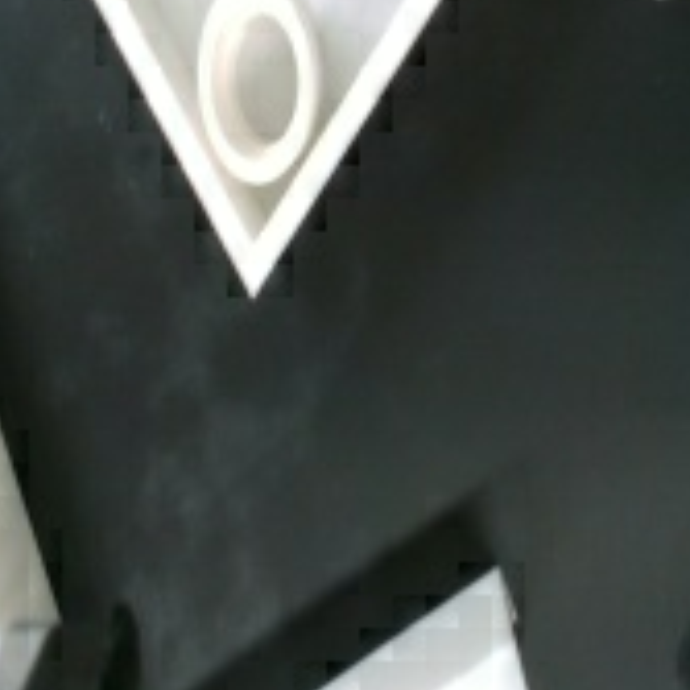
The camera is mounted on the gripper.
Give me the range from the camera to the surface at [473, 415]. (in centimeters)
22.3 centimeters

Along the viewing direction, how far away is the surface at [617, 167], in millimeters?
209 millimeters

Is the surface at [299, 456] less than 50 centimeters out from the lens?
Yes

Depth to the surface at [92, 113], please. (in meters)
0.218 meters

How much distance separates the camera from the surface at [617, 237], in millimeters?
212 millimeters

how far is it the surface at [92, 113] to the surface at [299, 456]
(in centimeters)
9.4 centimeters

